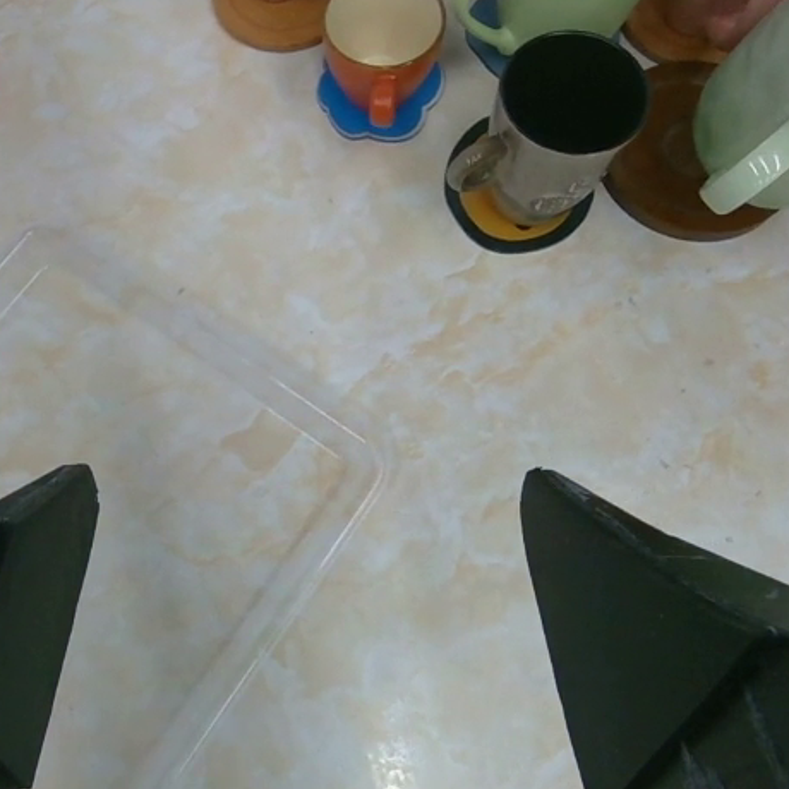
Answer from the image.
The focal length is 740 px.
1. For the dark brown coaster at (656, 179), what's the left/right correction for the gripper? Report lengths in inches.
7.6 in right
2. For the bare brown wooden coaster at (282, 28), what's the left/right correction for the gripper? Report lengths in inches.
0.5 in left
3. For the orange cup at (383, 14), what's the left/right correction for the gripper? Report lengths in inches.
1.6 in right
